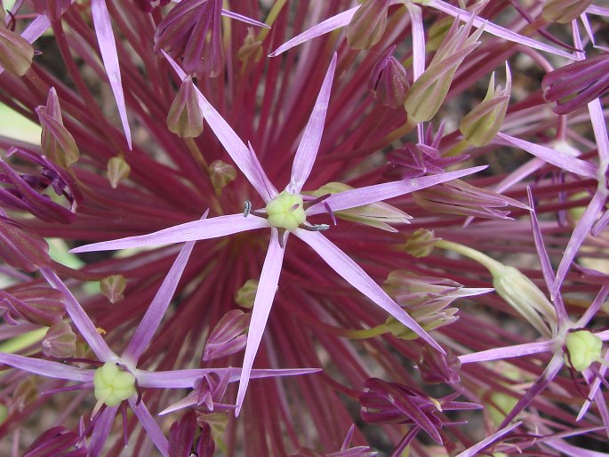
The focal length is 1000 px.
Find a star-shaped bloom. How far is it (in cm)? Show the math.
Position in the image: (289, 221)
Opposite edges: (76, 250), (481, 168)
Span in pixels = sqrt((481 - 76)^2 + (250 - 168)^2) = 413 px
Real span: about 3.5 cm
Depth = focal length * real span / span in pixels = 1000 * 3.5 / 413 = 8.5 cm
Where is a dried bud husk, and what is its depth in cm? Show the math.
Position in the image: (440, 73)
Opposite edges: (410, 122), (471, 20)
Span in pixels = sqrt((471 - 410)^2 + (122 - 20)^2) = 119 px
Real span: about 1.1 cm
Depth = focal length * real span / span in pixels = 1000 * 1.1 / 119 = 9.2 cm
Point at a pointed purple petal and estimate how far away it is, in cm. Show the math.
Position in the image: (182, 234)
Opposite edges: (70, 252), (266, 220)
Span in pixels = sqrt((266 - 70)^2 + (252 - 220)^2) = 199 px
Real span: about 1.6 cm
Depth = focal length * real span / span in pixels = 1000 * 1.6 / 199 = 8.0 cm
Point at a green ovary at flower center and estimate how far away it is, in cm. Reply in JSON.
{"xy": [113, 384], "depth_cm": 8.8}
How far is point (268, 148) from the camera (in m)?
0.120
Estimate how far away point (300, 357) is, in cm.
11.5
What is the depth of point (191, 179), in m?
0.117
